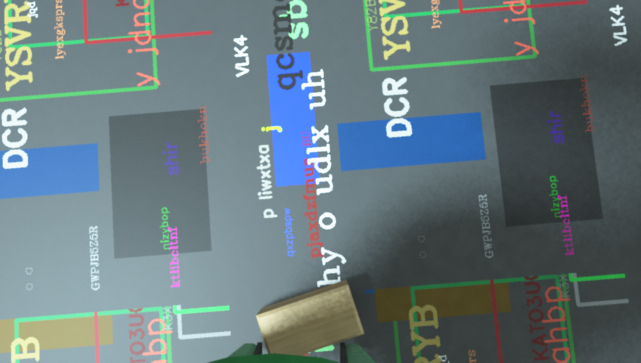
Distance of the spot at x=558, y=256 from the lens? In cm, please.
17.3
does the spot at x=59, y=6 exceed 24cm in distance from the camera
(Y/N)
N
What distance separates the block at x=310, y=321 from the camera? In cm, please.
15.7
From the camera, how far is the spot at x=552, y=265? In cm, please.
17.3
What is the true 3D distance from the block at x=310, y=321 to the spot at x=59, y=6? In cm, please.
16.1
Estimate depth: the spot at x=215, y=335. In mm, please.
171
